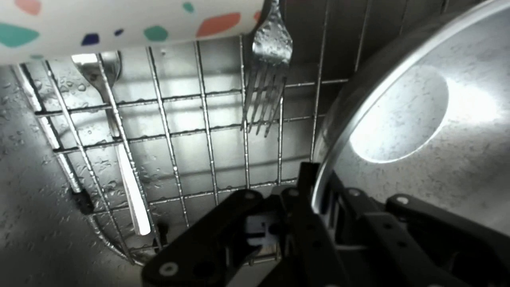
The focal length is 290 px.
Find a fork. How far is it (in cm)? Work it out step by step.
Location: (271, 47)
Endpoints: (251, 63), (287, 71)
Span in the image = sqrt((287 - 251)**2 + (71 - 63)**2) = 37 px
Real span ~ 2.4 cm
Depth = focal length * real span / span in the image = 290 * 2.4 / 37 = 18.8 cm
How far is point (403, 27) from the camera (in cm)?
20.4
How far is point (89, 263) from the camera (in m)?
0.239
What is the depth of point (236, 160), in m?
0.246
